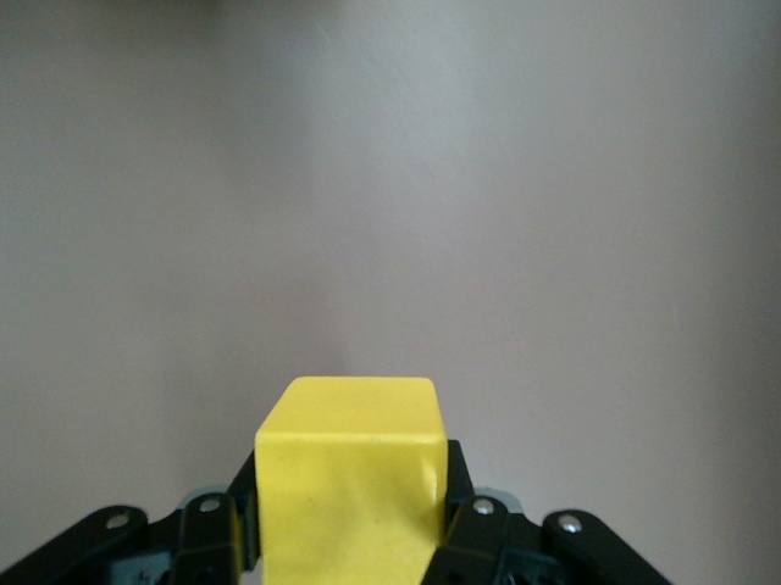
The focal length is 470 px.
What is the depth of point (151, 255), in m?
0.34
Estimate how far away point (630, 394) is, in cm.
38.0
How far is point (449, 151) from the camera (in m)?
0.35
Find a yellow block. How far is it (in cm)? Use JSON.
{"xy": [350, 450], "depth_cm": 12.1}
